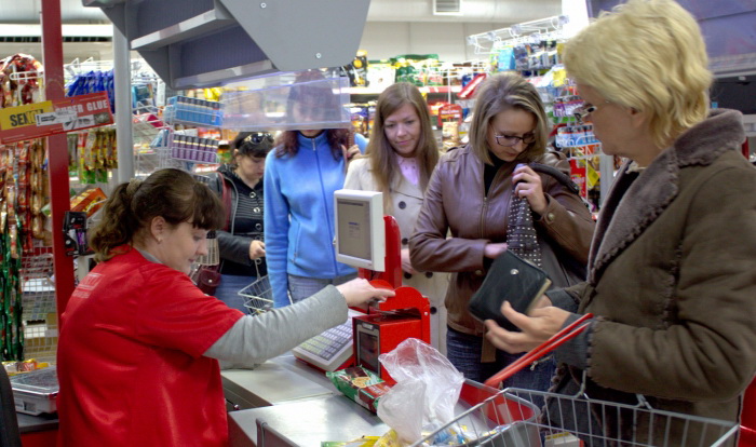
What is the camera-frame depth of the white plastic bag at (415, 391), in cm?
159.8
